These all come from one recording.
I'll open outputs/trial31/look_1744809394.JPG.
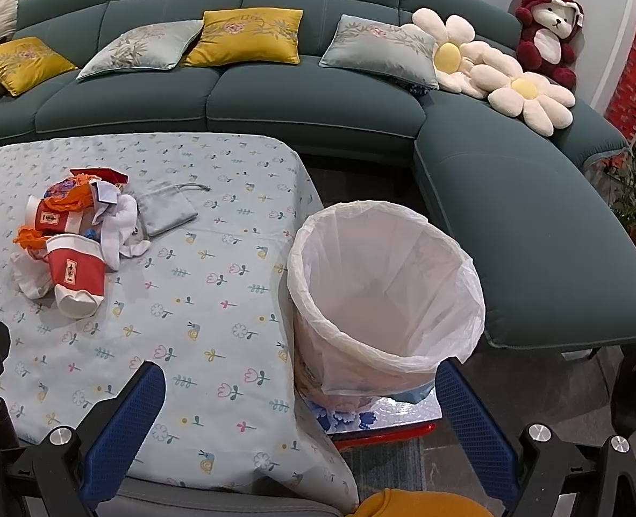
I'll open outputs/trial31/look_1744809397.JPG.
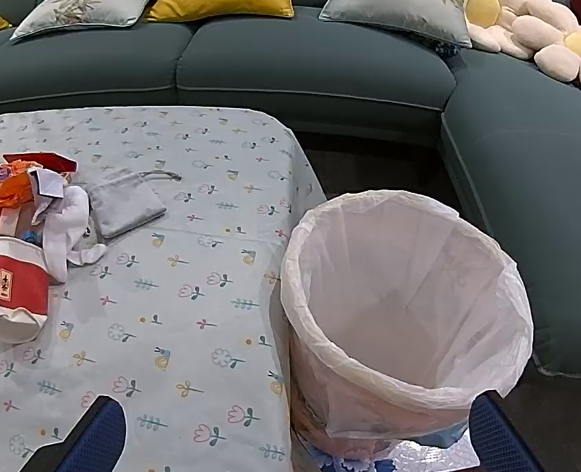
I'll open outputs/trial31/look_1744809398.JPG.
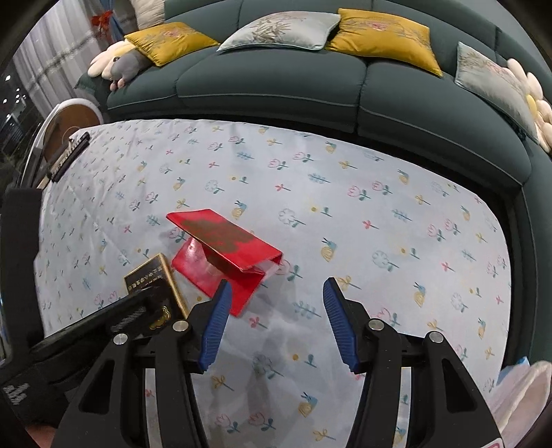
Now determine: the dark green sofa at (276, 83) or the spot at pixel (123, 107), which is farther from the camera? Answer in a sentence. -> It would be the spot at pixel (123, 107).
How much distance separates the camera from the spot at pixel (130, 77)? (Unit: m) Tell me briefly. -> 0.708 meters from the camera.
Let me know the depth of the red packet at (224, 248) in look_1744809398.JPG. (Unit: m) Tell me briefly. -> Looks like 0.153 meters.
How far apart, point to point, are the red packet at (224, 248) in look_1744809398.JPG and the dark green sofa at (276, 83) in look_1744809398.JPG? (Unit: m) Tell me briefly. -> approx 0.615 meters
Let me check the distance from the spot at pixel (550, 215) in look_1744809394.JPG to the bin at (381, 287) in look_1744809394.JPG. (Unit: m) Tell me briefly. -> Around 0.520 meters, point to point.
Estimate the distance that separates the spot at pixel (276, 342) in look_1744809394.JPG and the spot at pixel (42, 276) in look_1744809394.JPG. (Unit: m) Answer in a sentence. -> They're about 0.305 meters apart.
